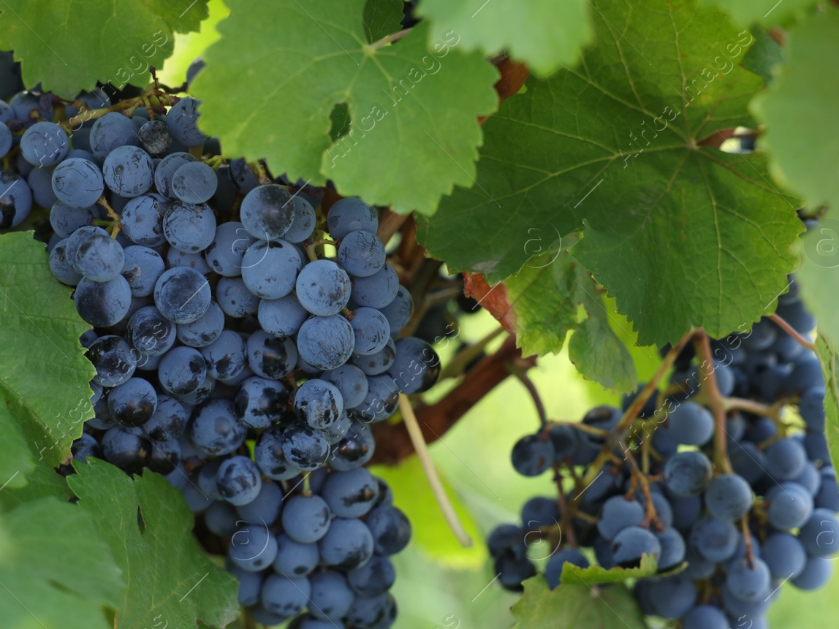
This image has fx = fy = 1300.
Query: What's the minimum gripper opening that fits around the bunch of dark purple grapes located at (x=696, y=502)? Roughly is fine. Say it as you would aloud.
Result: Four inches
